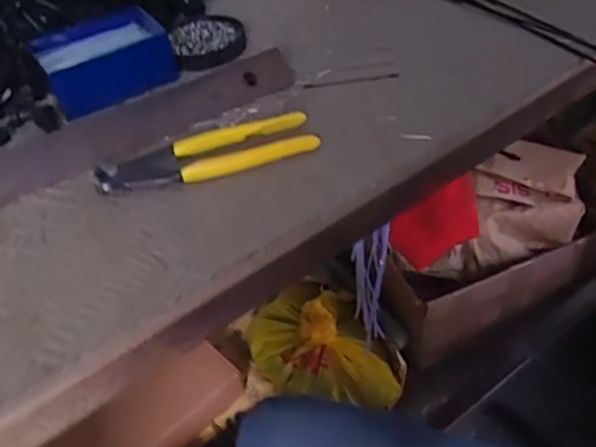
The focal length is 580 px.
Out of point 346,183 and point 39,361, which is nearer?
point 39,361

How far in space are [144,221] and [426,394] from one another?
882mm

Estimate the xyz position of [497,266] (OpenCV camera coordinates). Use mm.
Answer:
(399, 85, 1139)

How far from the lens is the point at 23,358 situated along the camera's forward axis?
33.5cm

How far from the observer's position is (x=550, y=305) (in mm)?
1132

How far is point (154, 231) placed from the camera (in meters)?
0.397

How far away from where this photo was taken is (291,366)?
1.137 m

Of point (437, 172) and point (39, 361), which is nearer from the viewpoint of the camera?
point (39, 361)

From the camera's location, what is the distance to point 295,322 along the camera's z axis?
1193 mm

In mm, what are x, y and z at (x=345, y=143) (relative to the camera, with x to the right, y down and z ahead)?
(37, -62, 446)

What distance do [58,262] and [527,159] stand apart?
911 mm

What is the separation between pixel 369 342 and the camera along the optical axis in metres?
1.115

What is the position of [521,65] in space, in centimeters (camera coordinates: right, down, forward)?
(23.3, -16.5, 59.7)

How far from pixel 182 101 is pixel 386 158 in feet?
0.624

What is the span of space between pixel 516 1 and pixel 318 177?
91.4cm

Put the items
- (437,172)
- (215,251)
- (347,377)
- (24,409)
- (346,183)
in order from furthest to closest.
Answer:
(347,377), (437,172), (346,183), (215,251), (24,409)

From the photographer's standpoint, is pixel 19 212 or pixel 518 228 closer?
pixel 19 212

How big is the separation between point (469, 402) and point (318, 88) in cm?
84.3

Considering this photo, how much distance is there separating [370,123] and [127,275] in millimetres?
219

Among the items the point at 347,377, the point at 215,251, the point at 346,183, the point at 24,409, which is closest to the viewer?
the point at 24,409

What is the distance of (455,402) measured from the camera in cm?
113.7

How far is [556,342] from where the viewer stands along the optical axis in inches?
44.19

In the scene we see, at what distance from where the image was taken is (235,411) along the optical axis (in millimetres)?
1146
